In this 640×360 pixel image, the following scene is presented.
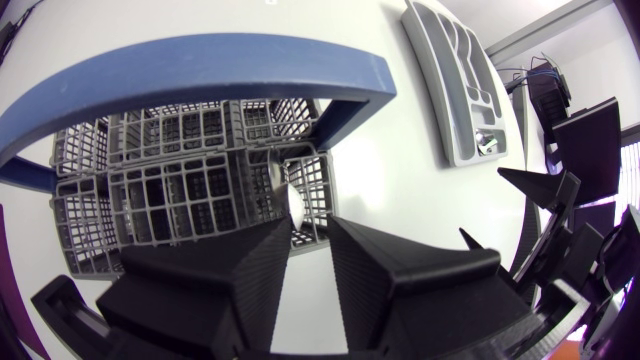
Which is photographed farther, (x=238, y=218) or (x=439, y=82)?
(x=439, y=82)

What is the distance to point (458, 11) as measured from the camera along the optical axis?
2.041ft

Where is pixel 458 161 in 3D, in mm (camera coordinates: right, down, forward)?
(253, -3, 330)

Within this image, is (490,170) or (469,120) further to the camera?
(490,170)

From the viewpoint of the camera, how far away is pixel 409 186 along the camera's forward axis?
323 mm

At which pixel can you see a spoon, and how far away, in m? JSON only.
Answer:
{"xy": [293, 203], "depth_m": 0.113}

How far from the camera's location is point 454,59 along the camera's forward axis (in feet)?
1.186

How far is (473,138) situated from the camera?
0.353 meters

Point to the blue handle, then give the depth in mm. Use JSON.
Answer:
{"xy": [200, 74], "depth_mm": 43}

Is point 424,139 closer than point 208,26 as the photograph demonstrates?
No

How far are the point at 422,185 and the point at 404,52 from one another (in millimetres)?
257

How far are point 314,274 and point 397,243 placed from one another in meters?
0.228

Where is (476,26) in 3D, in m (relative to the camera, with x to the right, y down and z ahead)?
(0.761, -0.628, 0.688)

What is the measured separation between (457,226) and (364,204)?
0.722 feet

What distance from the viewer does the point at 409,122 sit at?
1.134ft

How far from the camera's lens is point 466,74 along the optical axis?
17.41 inches

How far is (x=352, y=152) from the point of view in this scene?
30.1 centimetres

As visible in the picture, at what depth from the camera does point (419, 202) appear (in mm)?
325

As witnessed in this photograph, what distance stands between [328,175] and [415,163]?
0.786 feet
